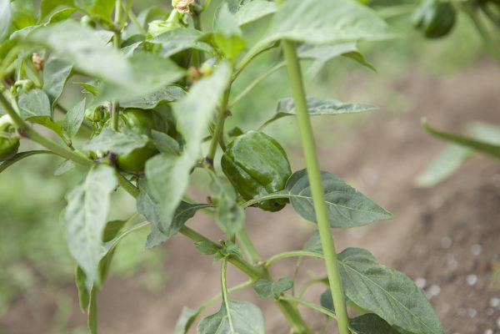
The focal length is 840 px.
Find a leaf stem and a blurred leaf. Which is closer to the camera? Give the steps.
Leaf stem: pixel (218, 127), depth ≈ 66.5 cm
Blurred leaf: pixel (192, 130), depth ≈ 52.2 cm
Depths: 52.2 < 66.5
Closer to the camera: blurred leaf
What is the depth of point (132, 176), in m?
0.72
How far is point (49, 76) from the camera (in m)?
0.73
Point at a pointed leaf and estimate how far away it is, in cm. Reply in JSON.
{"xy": [89, 219], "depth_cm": 58.4}
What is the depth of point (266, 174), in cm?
75.6
